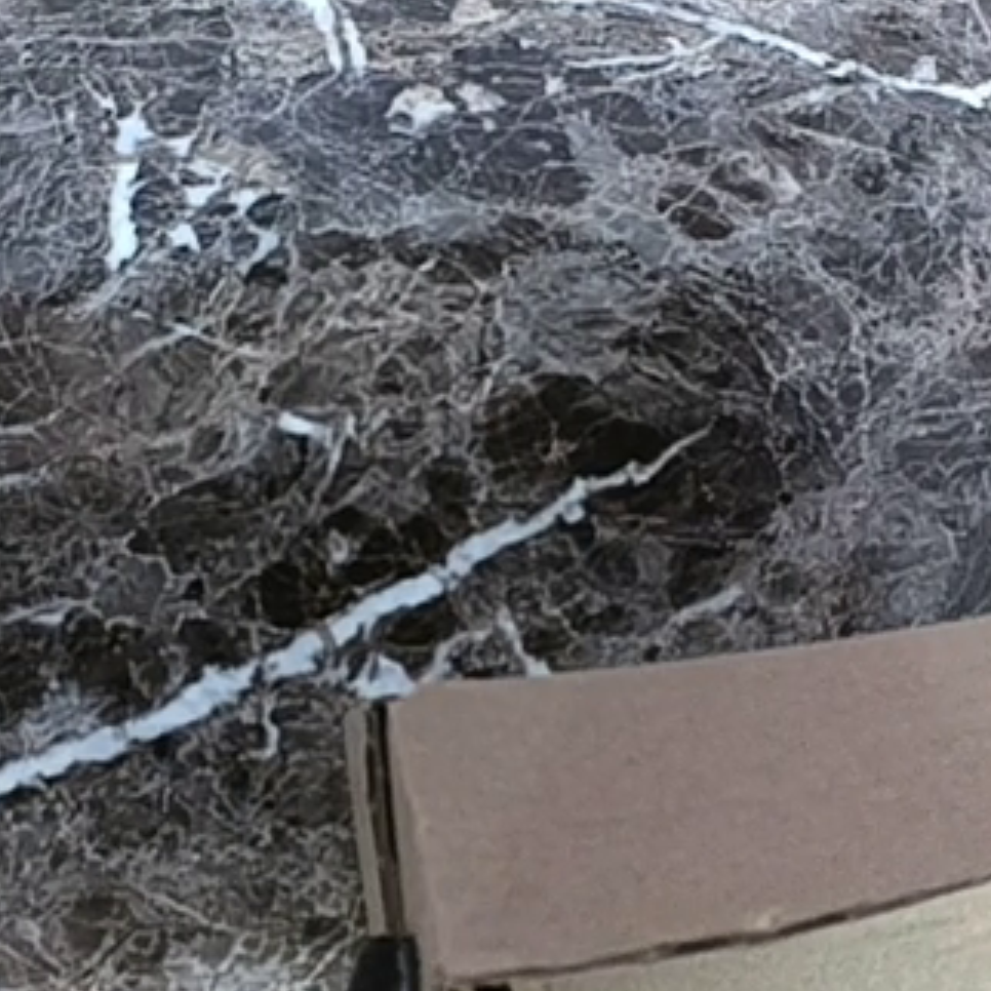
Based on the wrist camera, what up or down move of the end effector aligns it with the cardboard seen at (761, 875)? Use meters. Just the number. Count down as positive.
-0.013
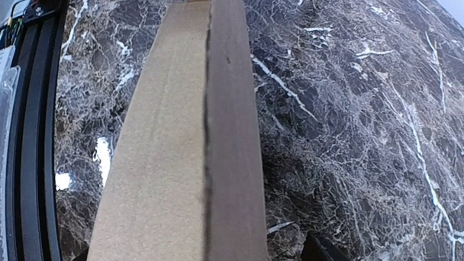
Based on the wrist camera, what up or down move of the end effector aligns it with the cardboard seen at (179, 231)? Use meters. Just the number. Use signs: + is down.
-0.032
